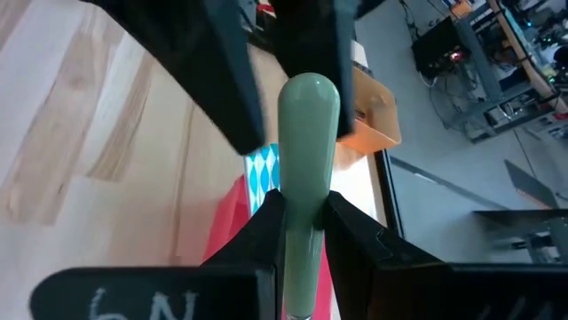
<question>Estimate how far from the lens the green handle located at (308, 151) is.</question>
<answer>0.09 meters</answer>
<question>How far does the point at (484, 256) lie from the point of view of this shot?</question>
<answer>2.33 meters</answer>
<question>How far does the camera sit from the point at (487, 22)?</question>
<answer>3.12 meters</answer>
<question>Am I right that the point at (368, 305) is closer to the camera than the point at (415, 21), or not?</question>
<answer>Yes</answer>
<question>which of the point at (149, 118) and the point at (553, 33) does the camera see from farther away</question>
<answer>The point at (553, 33)</answer>
